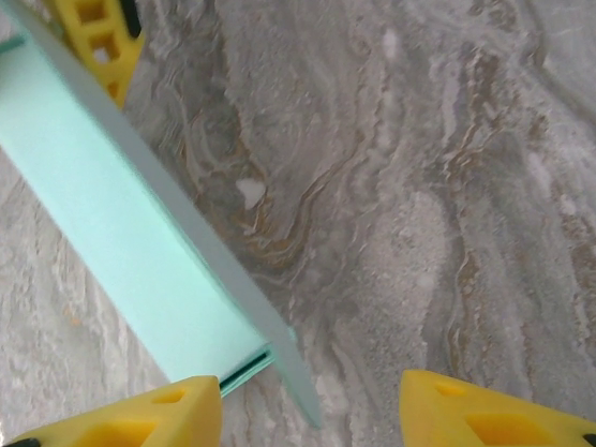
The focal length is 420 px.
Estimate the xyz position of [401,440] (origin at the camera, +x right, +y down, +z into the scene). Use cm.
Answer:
(5.8, 12.1, 22.9)

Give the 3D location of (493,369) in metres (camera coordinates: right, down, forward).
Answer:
(0.121, 0.090, 0.252)

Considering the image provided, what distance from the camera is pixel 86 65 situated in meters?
0.160

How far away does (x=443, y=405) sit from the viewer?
7.2 centimetres

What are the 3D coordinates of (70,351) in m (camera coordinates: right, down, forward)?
(-0.122, 0.069, 0.224)

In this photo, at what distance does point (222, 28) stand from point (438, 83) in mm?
176

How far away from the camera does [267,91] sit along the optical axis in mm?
309

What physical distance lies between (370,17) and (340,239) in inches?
8.04

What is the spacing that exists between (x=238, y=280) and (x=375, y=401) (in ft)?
0.449

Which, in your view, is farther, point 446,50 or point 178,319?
point 446,50

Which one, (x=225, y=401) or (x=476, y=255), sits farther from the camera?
(x=476, y=255)

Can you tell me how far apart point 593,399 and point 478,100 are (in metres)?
0.228

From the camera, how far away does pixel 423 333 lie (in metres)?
0.255

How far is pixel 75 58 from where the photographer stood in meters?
0.156

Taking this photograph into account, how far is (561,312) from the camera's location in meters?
0.273

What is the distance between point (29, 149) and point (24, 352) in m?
0.131

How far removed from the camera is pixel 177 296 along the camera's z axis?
0.447 feet

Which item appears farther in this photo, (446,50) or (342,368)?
(446,50)

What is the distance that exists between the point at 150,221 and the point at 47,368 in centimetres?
13.8

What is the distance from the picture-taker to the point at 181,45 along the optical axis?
0.314m

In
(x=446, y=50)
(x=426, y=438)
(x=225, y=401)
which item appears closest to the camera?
(x=426, y=438)

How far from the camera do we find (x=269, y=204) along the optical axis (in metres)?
0.274

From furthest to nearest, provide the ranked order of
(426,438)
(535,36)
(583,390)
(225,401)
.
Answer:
(535,36) > (583,390) > (225,401) > (426,438)
